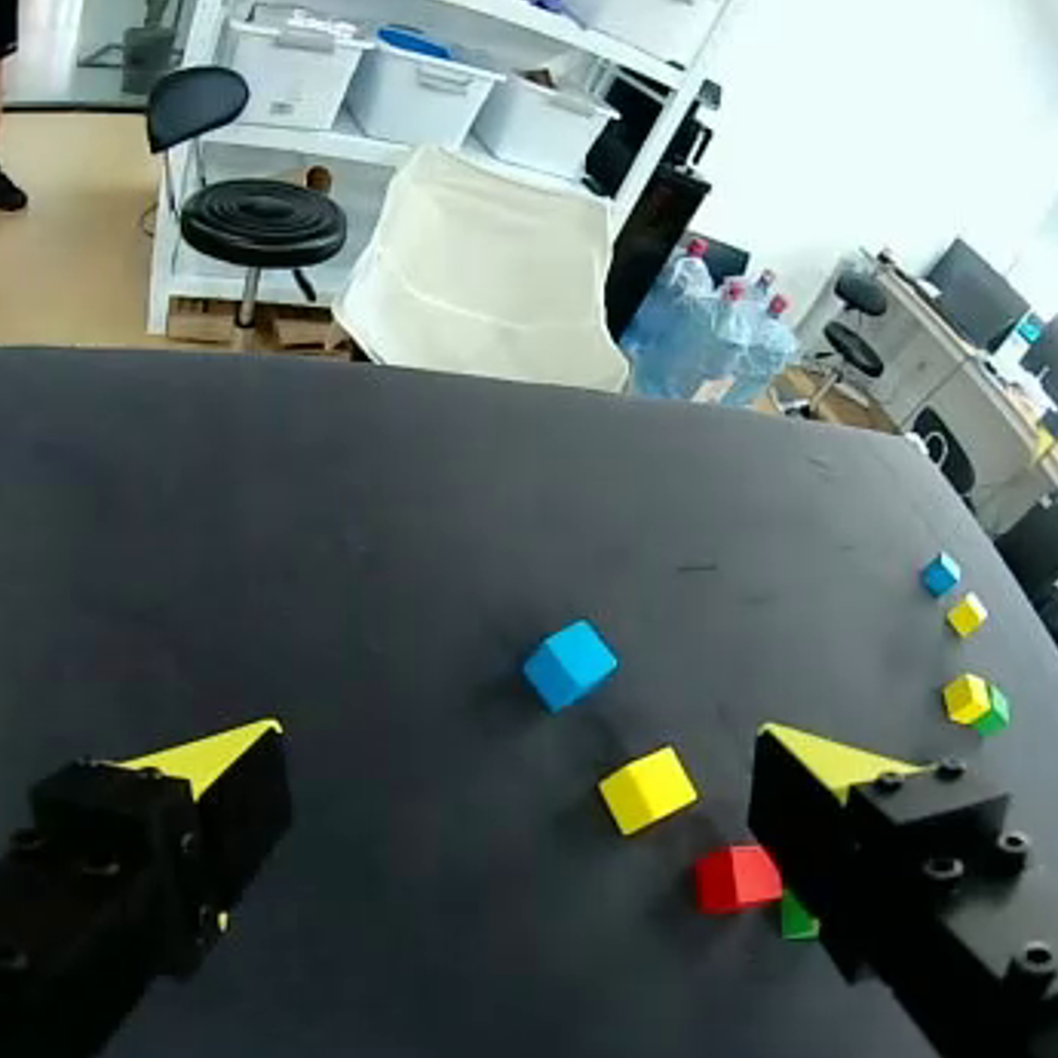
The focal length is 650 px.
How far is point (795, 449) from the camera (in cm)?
64.7
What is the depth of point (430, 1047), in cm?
18.4
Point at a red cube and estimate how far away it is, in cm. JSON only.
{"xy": [737, 881], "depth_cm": 25.6}
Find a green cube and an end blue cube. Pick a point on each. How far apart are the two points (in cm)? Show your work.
Green cube: pixel (789, 921), depth ≈ 26.9 cm
End blue cube: pixel (571, 660), depth ≈ 31.1 cm
Offset in the image plane ≈ 18.9 cm
Depth offset = 31.1 − 26.9 = 4.2 cm
Total distance = √(offset in the image plane² + depth offset²) = √(18.9² + 4.2²) = 19.4 cm
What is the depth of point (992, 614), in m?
0.611
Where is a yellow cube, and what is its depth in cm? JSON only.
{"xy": [648, 789], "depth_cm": 27.6}
